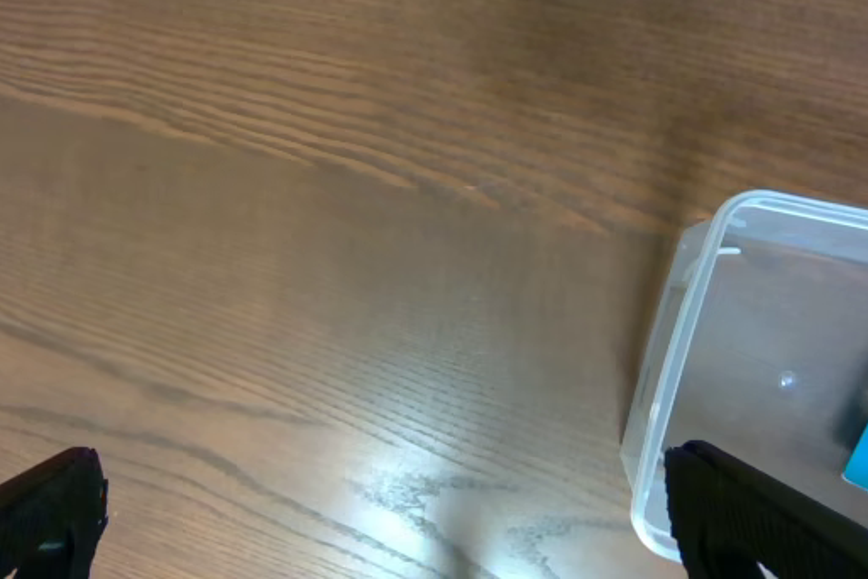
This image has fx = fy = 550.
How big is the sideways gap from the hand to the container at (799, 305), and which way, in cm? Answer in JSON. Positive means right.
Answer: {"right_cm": 25.1}
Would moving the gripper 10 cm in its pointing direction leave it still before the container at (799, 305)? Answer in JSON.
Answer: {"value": true}
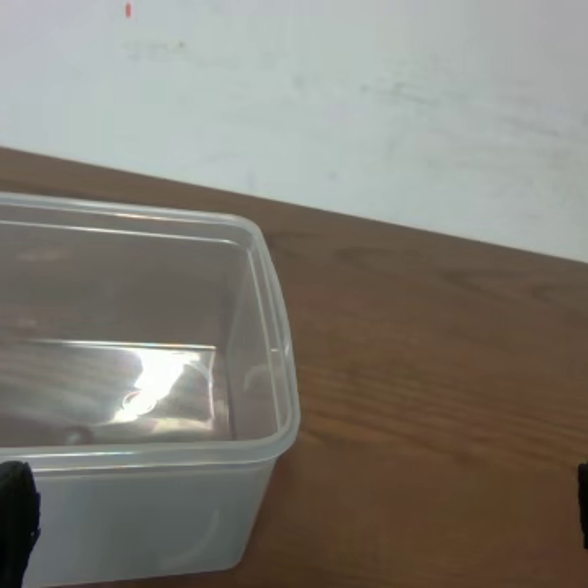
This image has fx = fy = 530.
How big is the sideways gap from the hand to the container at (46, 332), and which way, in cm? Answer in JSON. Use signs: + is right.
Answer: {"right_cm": -18.3}
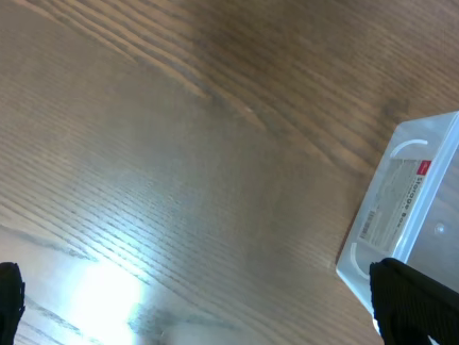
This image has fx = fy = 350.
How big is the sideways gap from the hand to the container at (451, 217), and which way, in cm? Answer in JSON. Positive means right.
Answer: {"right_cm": 24.3}
